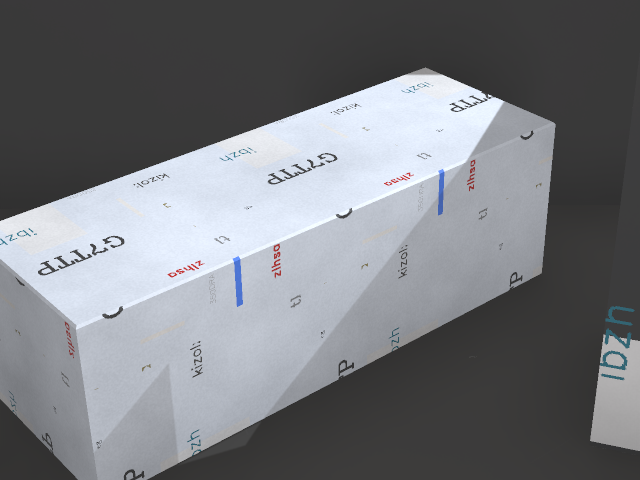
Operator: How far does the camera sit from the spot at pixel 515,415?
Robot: The camera sees the spot at pixel 515,415 at a depth of 0.422 m.
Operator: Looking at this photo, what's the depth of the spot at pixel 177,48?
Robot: Looking through the camera, the spot at pixel 177,48 is about 0.511 m away.
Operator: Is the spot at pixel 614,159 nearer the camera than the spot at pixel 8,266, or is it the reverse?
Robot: Comparing the spot at pixel 614,159 with the spot at pixel 8,266, the nearer to the camera is the spot at pixel 8,266.
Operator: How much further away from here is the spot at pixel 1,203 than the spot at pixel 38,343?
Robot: The spot at pixel 1,203 is more remote from the camera than the spot at pixel 38,343 by 0.170 m.
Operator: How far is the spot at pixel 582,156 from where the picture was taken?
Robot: The range from the camera to the spot at pixel 582,156 is 0.534 m.
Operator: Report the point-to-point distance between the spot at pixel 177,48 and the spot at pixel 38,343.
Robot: distance from the spot at pixel 177,48 to the spot at pixel 38,343 is roughly 0.174 m
